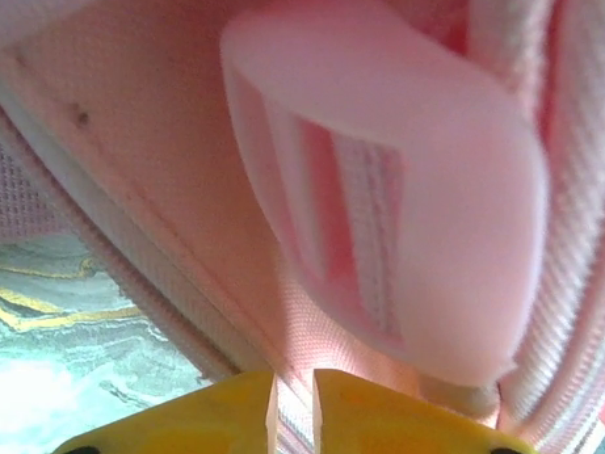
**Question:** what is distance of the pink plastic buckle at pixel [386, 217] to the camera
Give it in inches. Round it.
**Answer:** I'd estimate 3 inches.

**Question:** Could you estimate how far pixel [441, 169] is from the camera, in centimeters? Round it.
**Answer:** Maybe 6 centimeters.

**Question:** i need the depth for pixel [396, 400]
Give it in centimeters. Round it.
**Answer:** It's 8 centimeters away.

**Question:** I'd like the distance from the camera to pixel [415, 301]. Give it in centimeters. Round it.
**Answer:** It's 7 centimeters away.

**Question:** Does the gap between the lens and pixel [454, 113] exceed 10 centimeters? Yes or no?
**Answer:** No.

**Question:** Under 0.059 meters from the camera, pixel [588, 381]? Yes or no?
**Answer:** No.

